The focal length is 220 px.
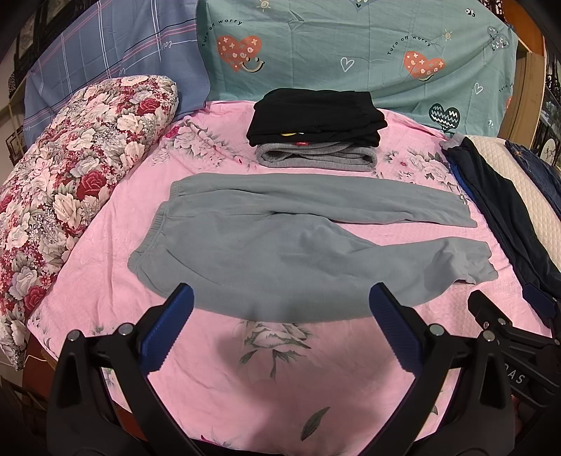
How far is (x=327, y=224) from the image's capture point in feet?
1.03

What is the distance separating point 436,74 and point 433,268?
0.67 meters

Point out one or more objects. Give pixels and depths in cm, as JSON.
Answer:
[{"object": "bed", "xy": [245, 396], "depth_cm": 15.4}, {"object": "grey sweatpants", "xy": [298, 246], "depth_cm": 29.2}]

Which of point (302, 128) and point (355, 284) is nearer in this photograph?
point (355, 284)

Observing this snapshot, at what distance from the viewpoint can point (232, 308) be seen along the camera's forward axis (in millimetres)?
230

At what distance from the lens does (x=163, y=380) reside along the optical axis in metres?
0.16

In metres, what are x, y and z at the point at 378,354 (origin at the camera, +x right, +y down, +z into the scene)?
(0.106, 0.142, 0.184)

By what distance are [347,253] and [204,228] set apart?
210mm

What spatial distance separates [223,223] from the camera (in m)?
0.32

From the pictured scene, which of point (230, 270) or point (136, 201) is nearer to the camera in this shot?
point (230, 270)

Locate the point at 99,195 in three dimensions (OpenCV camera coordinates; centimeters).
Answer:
(-38.9, -6.1, 34.2)

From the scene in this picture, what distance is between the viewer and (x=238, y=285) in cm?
25.2

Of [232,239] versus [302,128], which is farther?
[302,128]

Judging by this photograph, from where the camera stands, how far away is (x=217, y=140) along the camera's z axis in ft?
1.67

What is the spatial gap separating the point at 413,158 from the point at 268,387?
0.58 metres

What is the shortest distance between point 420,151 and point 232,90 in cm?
64.3

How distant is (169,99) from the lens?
0.51m

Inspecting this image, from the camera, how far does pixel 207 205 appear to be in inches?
13.40
